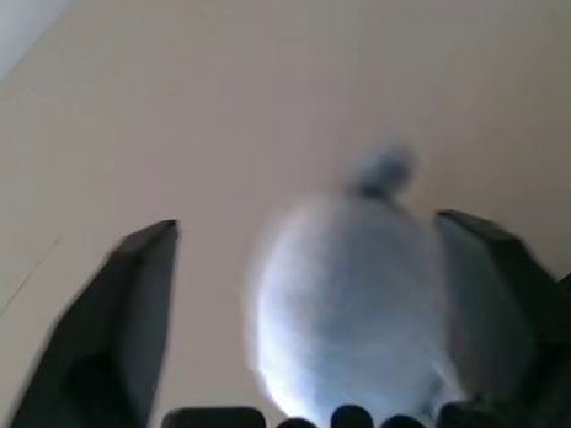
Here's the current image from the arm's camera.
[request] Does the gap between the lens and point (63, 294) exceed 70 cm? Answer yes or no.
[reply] no
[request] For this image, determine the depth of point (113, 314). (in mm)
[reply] 83 mm
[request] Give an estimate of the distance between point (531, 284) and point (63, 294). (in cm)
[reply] 29 cm
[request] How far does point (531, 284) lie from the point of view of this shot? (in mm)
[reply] 88 mm
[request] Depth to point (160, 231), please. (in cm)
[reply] 11 cm
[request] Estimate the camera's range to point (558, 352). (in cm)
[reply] 8 cm
